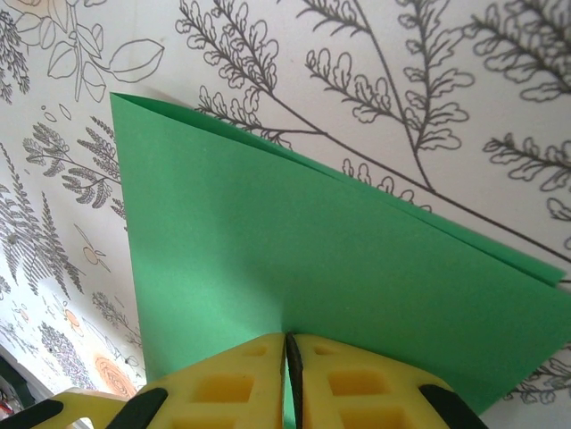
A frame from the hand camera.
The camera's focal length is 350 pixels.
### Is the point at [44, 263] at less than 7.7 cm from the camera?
No.

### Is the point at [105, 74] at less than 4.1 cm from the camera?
No.

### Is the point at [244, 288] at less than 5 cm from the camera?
No.

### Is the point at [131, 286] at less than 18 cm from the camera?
Yes.

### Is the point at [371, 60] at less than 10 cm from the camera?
Yes.

